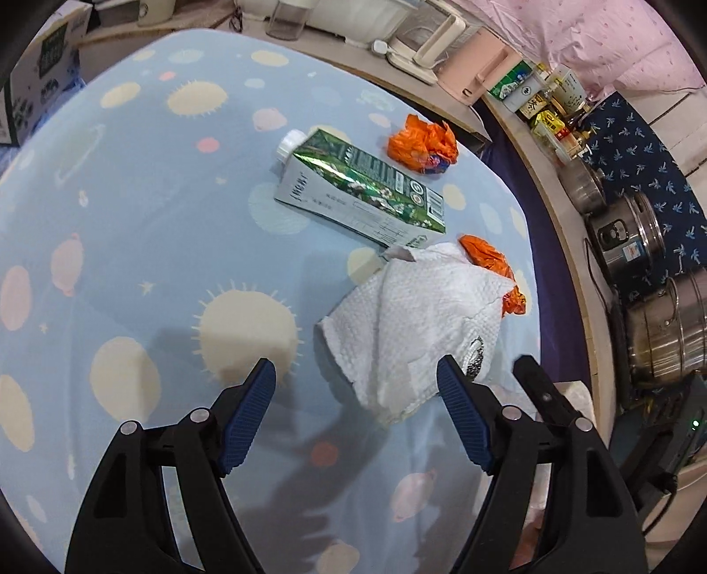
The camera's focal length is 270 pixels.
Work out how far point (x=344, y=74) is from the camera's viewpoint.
0.301 metres.

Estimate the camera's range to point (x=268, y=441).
0.136 metres.

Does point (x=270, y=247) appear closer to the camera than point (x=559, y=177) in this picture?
Yes.

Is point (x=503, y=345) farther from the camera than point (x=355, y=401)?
Yes.

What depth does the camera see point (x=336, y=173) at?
0.161 metres.

